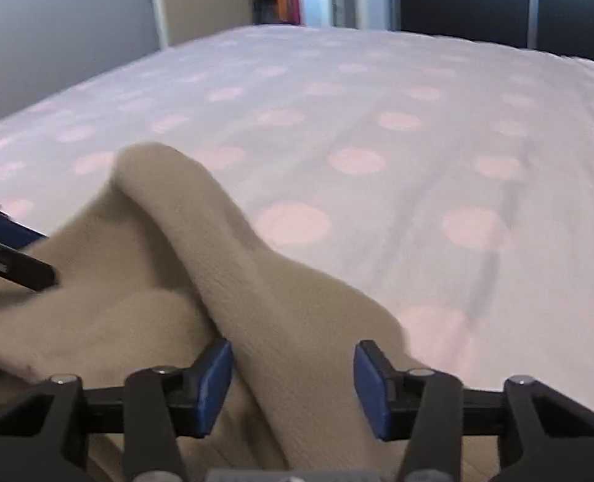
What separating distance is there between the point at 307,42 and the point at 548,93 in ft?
2.130

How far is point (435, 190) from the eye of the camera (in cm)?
47.6

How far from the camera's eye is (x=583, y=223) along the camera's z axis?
40.8 cm

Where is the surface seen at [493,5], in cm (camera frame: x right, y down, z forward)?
(90.6, -108.4, 180.0)

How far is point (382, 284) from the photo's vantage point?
0.361m

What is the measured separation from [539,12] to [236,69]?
1558 mm

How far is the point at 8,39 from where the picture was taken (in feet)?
4.710

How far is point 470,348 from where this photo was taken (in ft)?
0.978

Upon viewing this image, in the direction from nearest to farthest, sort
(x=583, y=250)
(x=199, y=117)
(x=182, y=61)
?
(x=583, y=250), (x=199, y=117), (x=182, y=61)

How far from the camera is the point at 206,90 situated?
0.847 meters

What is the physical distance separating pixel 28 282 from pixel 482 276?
13.02 inches

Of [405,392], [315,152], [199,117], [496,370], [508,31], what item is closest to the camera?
[405,392]

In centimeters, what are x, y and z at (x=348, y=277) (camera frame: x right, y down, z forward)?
(4.1, 2.9, 37.1)

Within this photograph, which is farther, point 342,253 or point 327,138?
point 327,138

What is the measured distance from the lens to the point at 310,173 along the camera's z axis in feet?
1.719

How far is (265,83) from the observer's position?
84.7cm

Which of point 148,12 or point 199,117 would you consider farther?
point 148,12

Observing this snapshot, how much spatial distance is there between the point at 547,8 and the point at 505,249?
1883mm

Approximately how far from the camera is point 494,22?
183.9cm

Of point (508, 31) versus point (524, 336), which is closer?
point (524, 336)

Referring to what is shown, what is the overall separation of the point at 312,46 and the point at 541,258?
3.009 ft

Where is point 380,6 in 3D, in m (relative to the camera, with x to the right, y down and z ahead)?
(0.416, -1.166, 2.071)

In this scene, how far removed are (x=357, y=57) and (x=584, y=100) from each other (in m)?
0.504
